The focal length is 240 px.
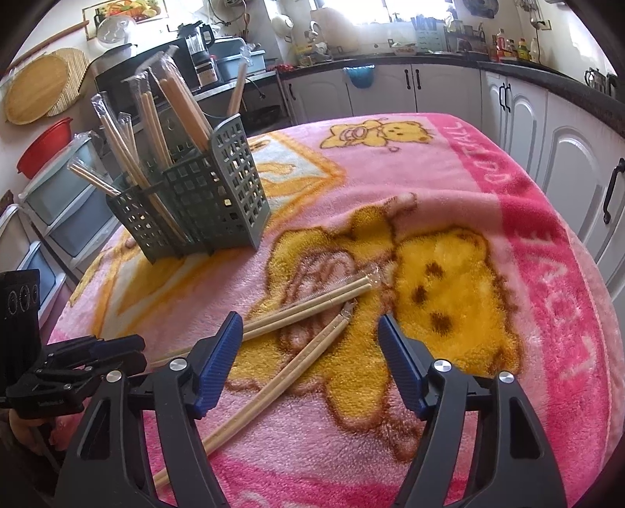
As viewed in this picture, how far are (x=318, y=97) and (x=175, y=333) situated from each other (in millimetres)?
1582

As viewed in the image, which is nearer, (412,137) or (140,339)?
(140,339)

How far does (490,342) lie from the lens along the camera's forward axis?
0.374 ft

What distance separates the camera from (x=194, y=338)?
17.4 centimetres

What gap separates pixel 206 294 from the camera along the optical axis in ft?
0.683

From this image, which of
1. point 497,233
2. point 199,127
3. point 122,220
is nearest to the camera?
point 199,127

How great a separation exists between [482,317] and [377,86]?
1.455 m

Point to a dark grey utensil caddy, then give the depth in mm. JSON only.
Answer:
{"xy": [203, 203], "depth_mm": 205}

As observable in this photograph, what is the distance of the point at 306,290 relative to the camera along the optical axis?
0.184 metres

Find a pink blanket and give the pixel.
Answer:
(449, 188)

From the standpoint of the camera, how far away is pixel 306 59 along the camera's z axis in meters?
1.425

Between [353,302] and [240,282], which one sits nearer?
[353,302]

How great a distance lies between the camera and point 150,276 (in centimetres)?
25.4

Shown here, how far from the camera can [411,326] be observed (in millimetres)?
143

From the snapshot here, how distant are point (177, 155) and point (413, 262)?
0.918 ft

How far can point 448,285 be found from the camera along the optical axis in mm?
154

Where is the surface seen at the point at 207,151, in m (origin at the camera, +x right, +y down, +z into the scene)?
(-0.082, -0.084, 0.165)

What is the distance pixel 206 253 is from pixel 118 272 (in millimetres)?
196

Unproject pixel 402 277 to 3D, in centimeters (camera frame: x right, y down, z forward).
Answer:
(6.9, 1.5, 17.0)
